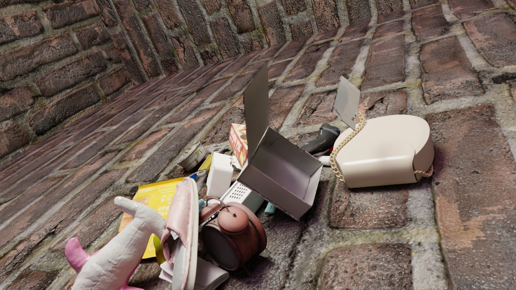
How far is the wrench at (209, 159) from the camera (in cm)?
118.9
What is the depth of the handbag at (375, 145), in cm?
84.0
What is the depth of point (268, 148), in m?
0.705
